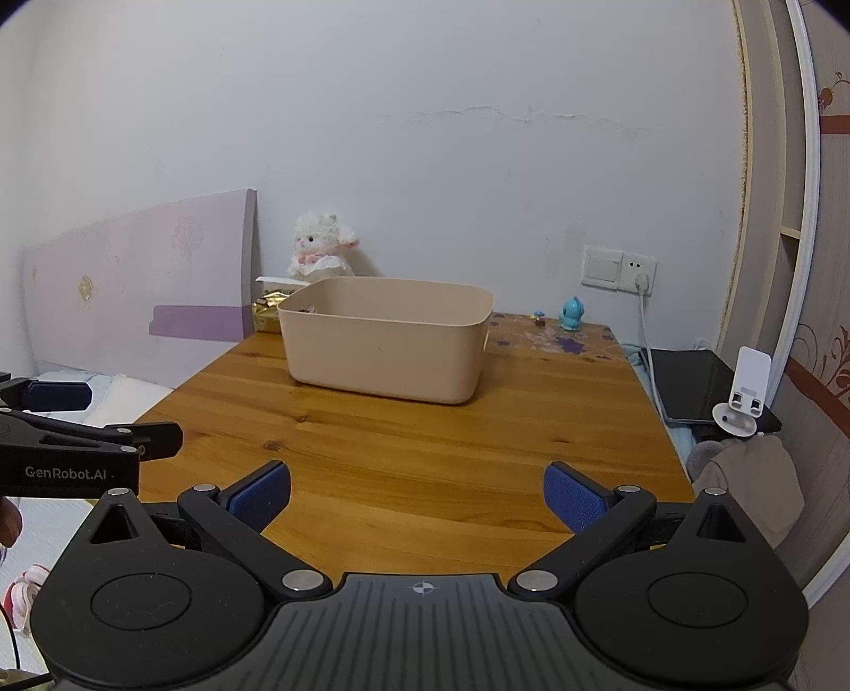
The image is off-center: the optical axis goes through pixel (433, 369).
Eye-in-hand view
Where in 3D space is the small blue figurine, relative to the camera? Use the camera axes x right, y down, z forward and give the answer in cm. (31.1, -12.3, 78.7)
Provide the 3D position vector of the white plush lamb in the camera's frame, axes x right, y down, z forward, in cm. (-21.9, -26.6, 79.4)
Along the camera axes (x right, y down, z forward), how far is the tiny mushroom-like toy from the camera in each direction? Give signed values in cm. (25.1, -12.1, 82.5)
